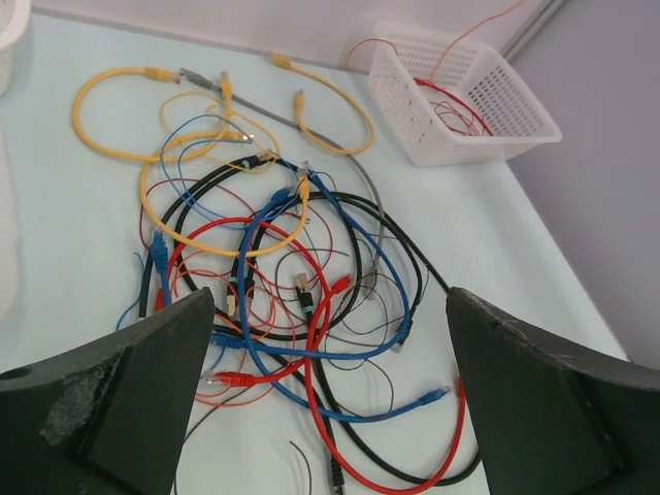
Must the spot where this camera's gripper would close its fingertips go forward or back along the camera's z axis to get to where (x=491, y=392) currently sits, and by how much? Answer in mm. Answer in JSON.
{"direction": "back", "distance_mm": 41}

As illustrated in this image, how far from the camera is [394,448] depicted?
0.406 meters

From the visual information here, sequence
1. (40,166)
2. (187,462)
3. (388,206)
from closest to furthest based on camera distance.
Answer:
(187,462), (40,166), (388,206)

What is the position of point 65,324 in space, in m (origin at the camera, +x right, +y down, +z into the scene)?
(-0.224, 0.061, 0.333)

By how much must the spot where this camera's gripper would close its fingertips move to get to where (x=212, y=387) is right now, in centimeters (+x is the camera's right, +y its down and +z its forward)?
(-10.6, 10.5, 21.0)

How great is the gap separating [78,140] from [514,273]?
0.618 m

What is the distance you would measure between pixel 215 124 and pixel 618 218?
0.708 meters

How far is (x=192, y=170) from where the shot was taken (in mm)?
468

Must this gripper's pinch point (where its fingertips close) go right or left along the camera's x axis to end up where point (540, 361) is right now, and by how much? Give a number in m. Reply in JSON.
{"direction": "right", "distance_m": 0.045}

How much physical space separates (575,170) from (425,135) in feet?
1.237

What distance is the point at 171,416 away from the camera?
0.365 ft

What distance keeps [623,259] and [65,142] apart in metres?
0.871

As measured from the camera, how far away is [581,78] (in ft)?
2.483

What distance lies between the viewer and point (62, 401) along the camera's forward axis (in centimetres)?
6.7

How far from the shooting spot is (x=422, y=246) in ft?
1.891

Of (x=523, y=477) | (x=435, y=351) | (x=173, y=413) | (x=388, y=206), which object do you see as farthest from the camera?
(x=388, y=206)

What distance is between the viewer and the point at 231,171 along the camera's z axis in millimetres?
483

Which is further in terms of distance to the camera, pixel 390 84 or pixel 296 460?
pixel 390 84

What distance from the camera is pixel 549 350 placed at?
0.288ft

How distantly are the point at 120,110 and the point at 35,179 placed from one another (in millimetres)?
132

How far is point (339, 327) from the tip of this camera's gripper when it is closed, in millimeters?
307

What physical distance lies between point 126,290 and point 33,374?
324 millimetres

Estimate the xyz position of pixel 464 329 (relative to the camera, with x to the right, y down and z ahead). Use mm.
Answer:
(43, 26, 131)

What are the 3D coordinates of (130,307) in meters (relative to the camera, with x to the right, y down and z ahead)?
(-0.183, 0.051, 0.361)

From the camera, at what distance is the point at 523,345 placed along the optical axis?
0.091 m

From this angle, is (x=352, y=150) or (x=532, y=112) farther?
(x=532, y=112)

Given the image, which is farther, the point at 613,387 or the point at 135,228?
the point at 135,228
